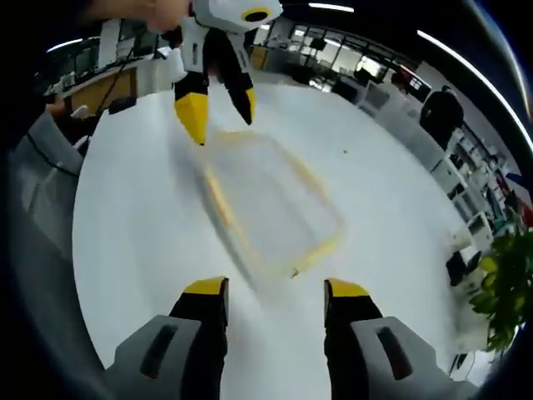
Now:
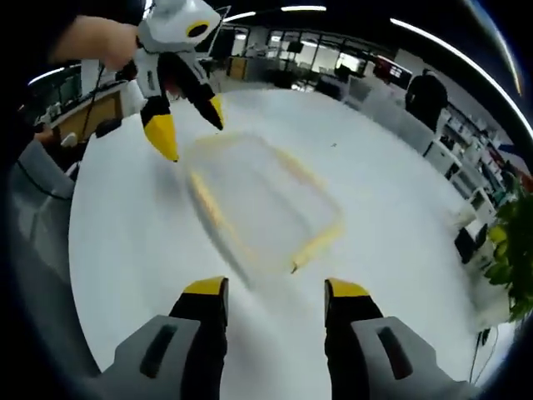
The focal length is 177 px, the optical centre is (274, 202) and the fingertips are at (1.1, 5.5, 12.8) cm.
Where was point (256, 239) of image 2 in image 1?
[262, 241]
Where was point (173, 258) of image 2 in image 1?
[179, 251]
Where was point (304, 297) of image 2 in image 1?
[302, 301]
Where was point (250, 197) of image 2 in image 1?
[260, 200]
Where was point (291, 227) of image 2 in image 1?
[296, 233]
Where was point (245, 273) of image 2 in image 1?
[248, 273]
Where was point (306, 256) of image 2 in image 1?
[307, 262]
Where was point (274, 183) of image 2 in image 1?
[284, 188]
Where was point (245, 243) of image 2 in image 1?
[251, 245]
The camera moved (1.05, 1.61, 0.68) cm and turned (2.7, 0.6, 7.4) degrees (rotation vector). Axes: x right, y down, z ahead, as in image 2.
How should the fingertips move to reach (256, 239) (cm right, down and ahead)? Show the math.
In image 1: (262, 241)
Lens distortion: small
Corrected for the turn = (262, 241) rotated by (-2.7, -0.6, -7.4) degrees = (266, 251)
Shift in y = 251 - 239 = 12 px
Pixels from centre = 251 - 202 = 49 px
Depth = (focal length * move down - pixels from centre * move ahead) / shift = (177 * 1.61 - 49 * 0.68) / 12 = (284.97 - 33.32) / 12 = 251.65 / 12 = 21.0 cm
Right of the camera = (x - centre x) * depth / focal length = (256 - 274) * 21.0 / 177 = -2.1 cm
Down from the camera = (y - centre y) * depth / focal length = (239 - 202) * 21.0 / 177 = 4.4 cm
From the fingertips = (right, down, depth) - fingertips = (-2.1, 4.4, 21.0) - (1.1, 5.5, 12.8) = (-3.2, -1.1, 8.2) cm
If I closed now, would that point be between the fingertips? no
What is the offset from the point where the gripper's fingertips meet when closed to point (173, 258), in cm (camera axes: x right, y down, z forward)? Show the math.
In image 1: (179, 251)
Lens distortion: too large to triangulate
Depth: about 16.5 cm
Right of the camera: about -11.0 cm
Down from the camera: about 6.1 cm
From the fingertips = (right, down, depth) - fingertips = (-11.0, 6.1, 16.5) - (1.1, 5.5, 12.8) = (-12.1, 0.6, 3.7) cm
If I closed now, would that point be between the fingertips? no
